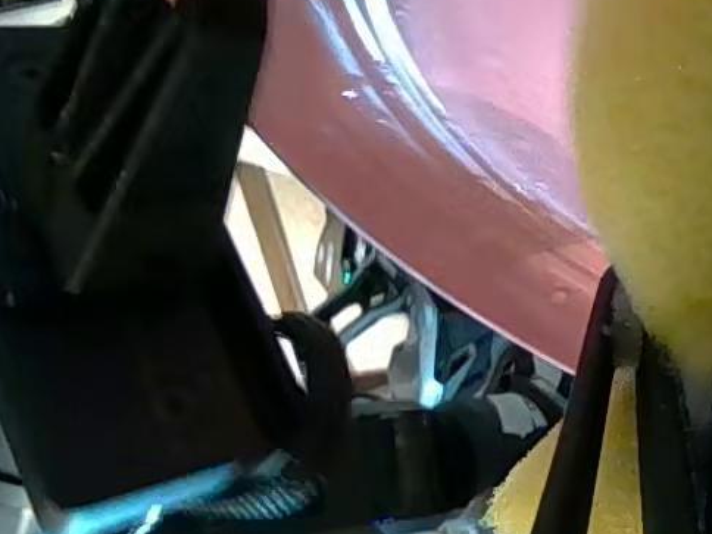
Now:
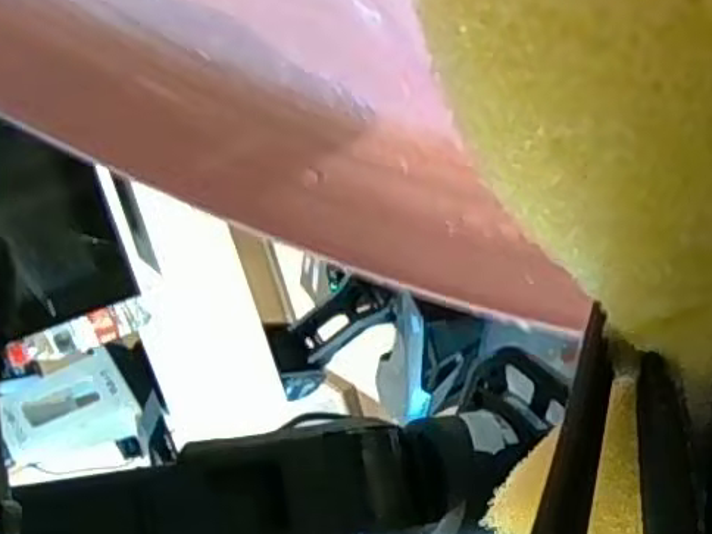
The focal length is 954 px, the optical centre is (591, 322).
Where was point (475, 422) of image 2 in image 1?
[504, 405]
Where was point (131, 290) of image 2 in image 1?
hidden
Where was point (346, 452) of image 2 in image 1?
[380, 435]
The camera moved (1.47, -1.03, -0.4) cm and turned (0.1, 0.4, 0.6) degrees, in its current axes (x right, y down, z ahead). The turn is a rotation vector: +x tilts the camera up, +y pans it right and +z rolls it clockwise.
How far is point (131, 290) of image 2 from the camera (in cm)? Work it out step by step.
Same point in image 1: hidden, so can't triangulate
Estimated depth ~ 138.9 cm
